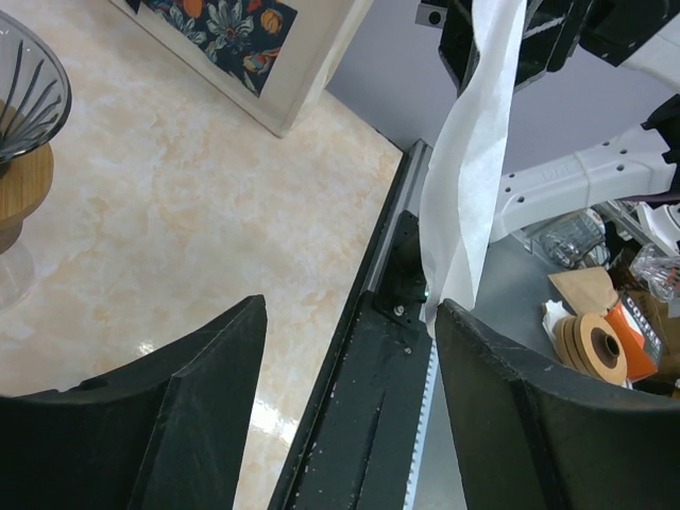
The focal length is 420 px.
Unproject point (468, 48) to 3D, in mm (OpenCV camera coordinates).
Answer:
(58, -98, 194)

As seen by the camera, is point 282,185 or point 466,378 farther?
point 282,185

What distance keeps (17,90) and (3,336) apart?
0.633 feet

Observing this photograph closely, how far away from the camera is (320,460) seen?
1.309 ft

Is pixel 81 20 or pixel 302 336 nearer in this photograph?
pixel 302 336

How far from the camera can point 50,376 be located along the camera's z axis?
1.035 ft

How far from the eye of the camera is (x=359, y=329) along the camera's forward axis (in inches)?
19.69

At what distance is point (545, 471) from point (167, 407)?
0.208 ft

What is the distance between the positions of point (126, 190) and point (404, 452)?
403mm

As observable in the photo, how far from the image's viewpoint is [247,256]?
466mm

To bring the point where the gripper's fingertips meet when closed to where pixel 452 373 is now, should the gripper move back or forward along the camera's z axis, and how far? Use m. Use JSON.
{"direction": "back", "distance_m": 0.026}

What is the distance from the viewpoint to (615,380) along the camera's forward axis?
2.138 feet

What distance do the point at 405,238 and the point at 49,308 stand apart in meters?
0.44

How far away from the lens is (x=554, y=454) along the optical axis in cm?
6.1

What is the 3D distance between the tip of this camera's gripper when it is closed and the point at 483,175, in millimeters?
66

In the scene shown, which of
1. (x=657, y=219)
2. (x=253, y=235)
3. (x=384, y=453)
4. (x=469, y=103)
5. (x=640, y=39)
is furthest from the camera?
(x=657, y=219)

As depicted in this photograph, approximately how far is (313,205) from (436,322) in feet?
1.42

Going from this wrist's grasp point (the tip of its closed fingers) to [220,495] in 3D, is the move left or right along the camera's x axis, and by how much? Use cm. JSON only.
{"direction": "left", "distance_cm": 3.1}

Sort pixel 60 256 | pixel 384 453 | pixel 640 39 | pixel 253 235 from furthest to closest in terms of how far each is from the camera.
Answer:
pixel 253 235
pixel 384 453
pixel 60 256
pixel 640 39

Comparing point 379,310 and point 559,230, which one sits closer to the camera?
point 379,310

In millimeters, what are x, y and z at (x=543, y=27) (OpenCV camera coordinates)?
(82, -95, 171)

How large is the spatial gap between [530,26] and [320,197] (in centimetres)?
42.6

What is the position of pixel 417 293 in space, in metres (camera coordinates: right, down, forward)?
(0.098, 0.052, 0.570)

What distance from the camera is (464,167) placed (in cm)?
11.0

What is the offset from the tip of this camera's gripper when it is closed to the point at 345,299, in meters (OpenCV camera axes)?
(0.000, 0.035, 0.367)

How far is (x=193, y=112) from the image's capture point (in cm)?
52.2

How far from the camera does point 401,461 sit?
44.2 cm
